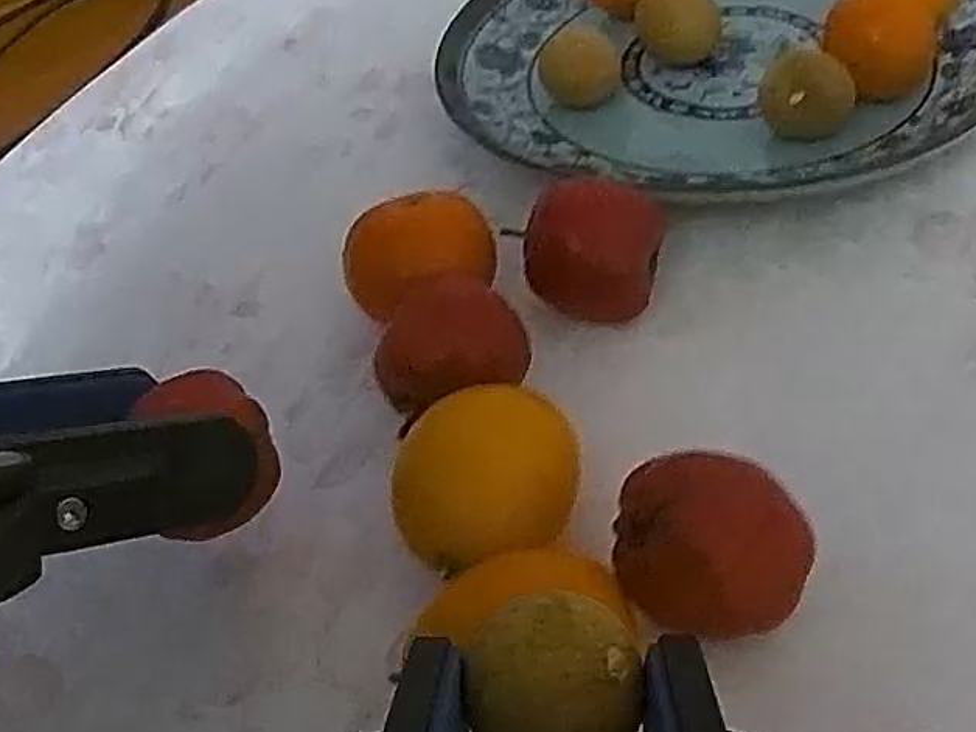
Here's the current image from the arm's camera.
**Measure the width of the small red apple seen at column 597, row 233 from the image.**
Roughly 2.9 cm.

**Distance of the small red apple seen at column 597, row 233 relative to the plate seen at column 683, row 135?**
Roughly 6.8 cm.

**how far away is the small red apple seen at column 597, row 233 from the camera in this shot**
Roughly 20.3 cm.

**So how far away from us is the small brownish-green fruit seen at column 804, row 94 in this picture?**
Roughly 22.9 cm.

